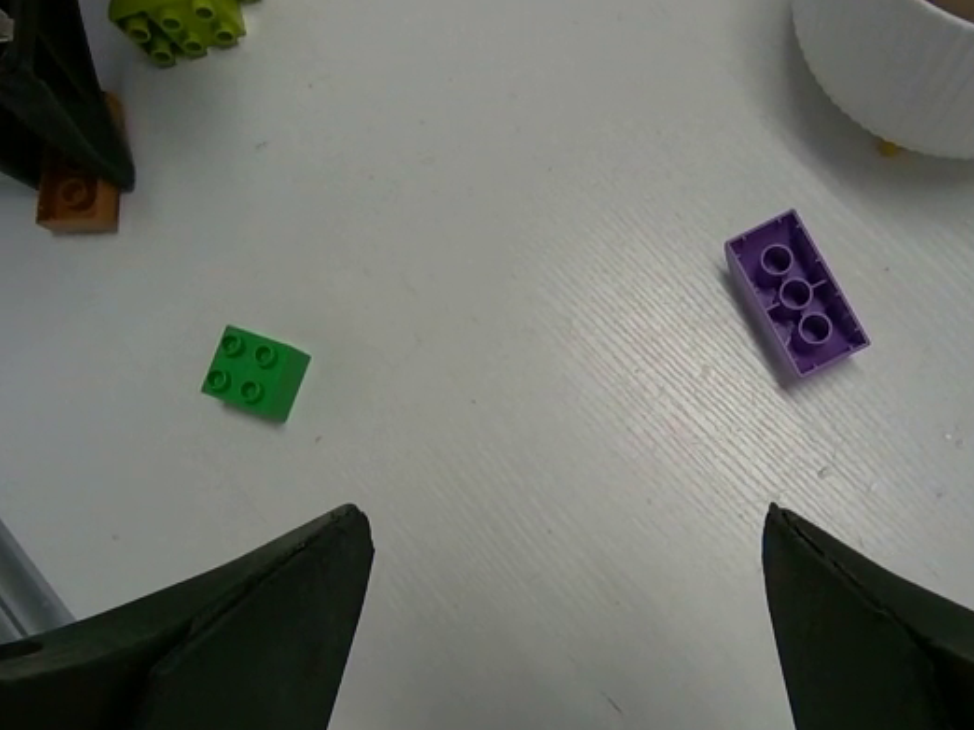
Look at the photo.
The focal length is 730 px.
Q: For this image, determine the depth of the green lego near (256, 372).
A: 0.312 m
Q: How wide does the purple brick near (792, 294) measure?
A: 0.035 m
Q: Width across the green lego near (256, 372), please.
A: 0.036 m
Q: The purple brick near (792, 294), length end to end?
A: 0.063 m
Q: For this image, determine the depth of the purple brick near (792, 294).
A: 0.303 m
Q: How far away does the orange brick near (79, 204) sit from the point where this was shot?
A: 0.333 m
